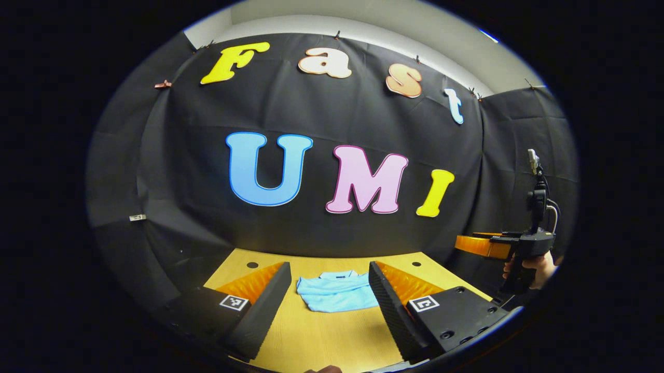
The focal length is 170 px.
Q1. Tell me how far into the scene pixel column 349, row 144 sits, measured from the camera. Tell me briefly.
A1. Approximately 65.1 cm.

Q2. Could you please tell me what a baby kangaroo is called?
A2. A joey

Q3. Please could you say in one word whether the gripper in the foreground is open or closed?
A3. Open

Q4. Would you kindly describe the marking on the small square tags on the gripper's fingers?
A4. A black-and-white square marker

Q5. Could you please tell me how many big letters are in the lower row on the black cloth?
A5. Three letters

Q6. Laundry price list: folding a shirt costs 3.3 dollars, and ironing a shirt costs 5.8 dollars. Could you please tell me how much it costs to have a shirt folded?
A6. 3.3 dollars

